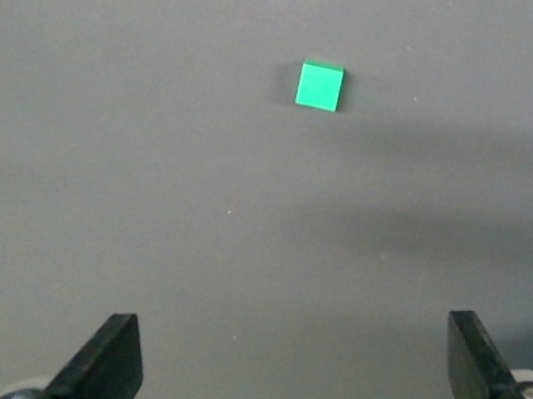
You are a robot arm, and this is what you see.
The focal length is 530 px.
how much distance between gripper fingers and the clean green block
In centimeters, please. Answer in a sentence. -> Measured at the fingertips, my distance to the clean green block is 32.2 centimetres.
